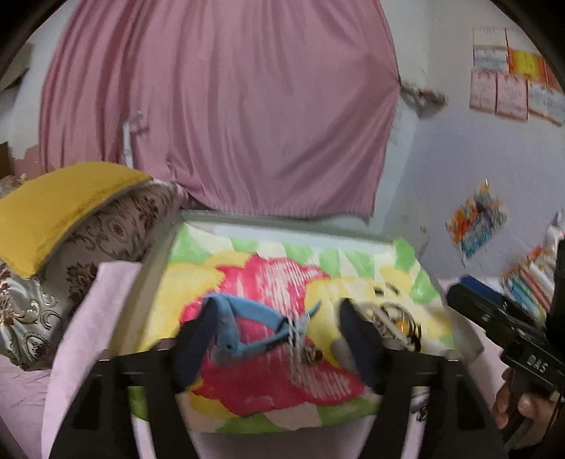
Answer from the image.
> Okay, the spot at pixel column 240, row 409 versus the spot at pixel column 168, row 159: which one's closer to the camera?
the spot at pixel column 240, row 409
> From the camera's point of view, is the spot at pixel column 276, row 210 more than 300 cm away? (Y/N)
N
> What's the distance from my viewpoint to the spot at pixel column 352, row 96, in cm?
roughly 96.7 cm
> Would you say the spot at pixel column 256, row 74 is behind the spot at pixel column 442, row 321, depth-wise, from the camera's view? (Y/N)
Y
> So how far away from us is the spot at pixel column 224, row 119 in this picture, in cm?
roughly 100.4 cm
> What distance is there between the spot at pixel column 276, row 210 and the spot at pixel column 224, row 119, in cm?
roughly 63.7 cm
